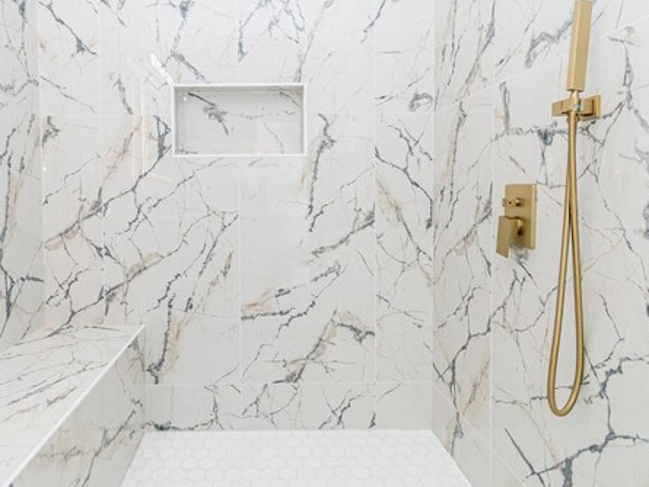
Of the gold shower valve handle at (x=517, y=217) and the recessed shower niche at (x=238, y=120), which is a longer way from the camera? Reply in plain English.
Of the gold shower valve handle at (x=517, y=217) and the recessed shower niche at (x=238, y=120), the more remote from the camera is the recessed shower niche.

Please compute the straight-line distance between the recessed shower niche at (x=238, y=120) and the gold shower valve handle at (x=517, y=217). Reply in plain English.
From the recessed shower niche at (x=238, y=120) to the gold shower valve handle at (x=517, y=217) it is 1.04m.

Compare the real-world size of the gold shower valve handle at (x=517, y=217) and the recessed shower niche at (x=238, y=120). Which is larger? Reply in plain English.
Physically, out of the recessed shower niche at (x=238, y=120) and the gold shower valve handle at (x=517, y=217), the larger is the recessed shower niche.

